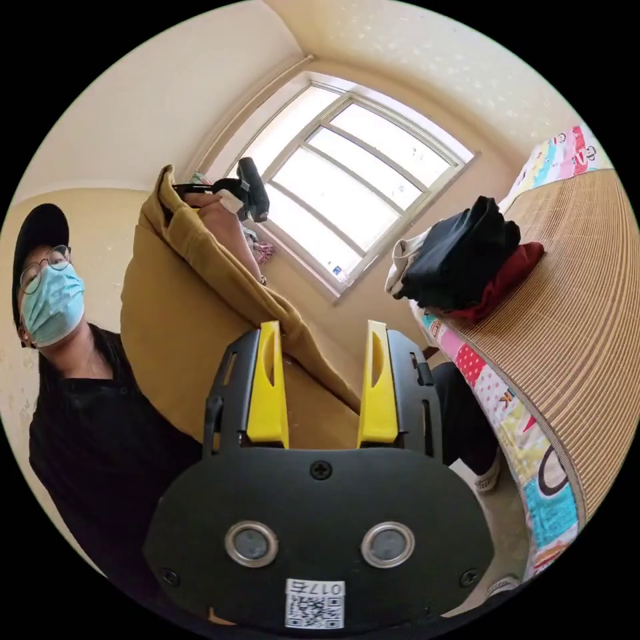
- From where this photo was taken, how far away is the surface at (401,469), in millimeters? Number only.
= 42
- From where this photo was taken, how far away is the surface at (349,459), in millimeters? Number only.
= 46
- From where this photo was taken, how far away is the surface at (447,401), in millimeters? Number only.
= 320
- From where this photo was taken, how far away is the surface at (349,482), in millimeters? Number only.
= 41
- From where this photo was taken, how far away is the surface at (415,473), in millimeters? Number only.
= 41
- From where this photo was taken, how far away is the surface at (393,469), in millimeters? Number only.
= 43
